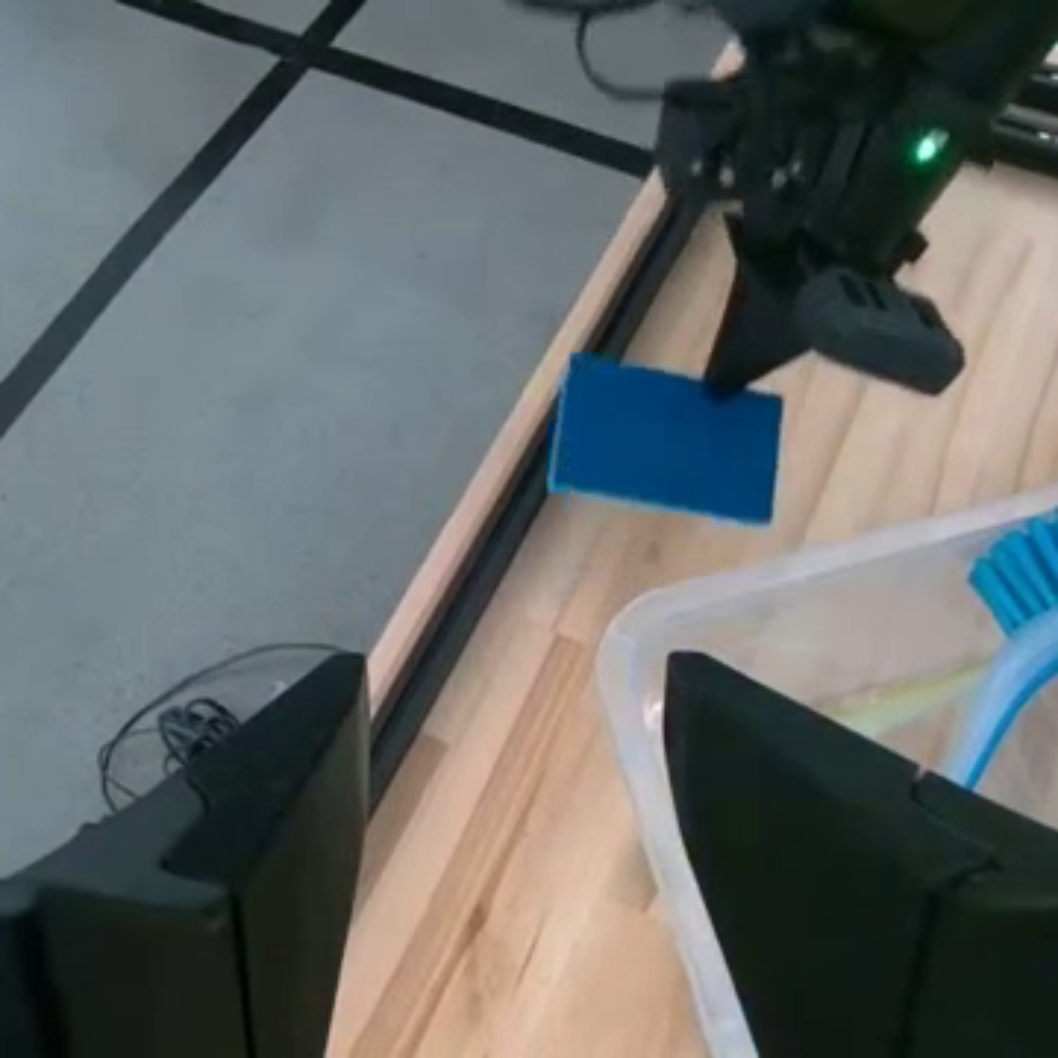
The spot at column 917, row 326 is 189mm above the table.
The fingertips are 359mm off the table.
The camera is 467mm above the table.
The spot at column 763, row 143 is 210mm above the table.
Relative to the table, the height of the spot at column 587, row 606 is 0mm.
